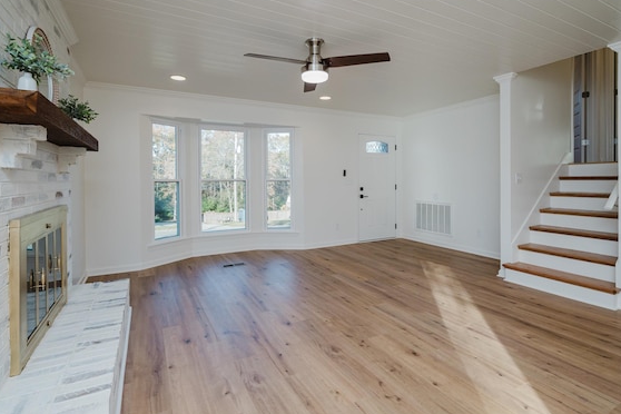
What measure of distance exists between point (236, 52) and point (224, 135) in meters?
2.25

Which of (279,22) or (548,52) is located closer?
(279,22)

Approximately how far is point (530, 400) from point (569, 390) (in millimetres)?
283

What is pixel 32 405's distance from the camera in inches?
52.3

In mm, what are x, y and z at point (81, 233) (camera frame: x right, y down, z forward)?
(-2692, 307, 3845)

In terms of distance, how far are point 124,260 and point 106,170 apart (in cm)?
118

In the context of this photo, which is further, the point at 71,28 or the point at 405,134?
the point at 405,134

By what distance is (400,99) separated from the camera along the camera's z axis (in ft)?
16.7

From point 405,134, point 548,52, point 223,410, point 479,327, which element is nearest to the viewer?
point 223,410

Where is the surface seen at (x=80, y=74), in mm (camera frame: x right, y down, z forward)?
(-2516, -1456, 3552)

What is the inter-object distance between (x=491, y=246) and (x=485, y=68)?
2.69m

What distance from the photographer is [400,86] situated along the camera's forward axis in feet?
14.3

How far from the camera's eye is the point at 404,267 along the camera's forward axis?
455 centimetres

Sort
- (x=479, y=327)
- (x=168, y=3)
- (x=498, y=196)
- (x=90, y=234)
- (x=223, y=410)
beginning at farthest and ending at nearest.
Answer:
(x=498, y=196) → (x=90, y=234) → (x=479, y=327) → (x=168, y=3) → (x=223, y=410)

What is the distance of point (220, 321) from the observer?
9.42ft

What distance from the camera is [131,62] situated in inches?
132

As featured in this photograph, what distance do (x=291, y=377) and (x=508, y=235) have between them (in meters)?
3.24

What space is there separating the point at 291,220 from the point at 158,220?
212cm

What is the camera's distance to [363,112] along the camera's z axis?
6006 millimetres

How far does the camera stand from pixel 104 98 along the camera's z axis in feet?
13.4

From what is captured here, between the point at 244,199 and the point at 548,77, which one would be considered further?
the point at 244,199

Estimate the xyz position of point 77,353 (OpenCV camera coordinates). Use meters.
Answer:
(-1.23, 0.77, 1.73)

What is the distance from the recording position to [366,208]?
6.31 metres
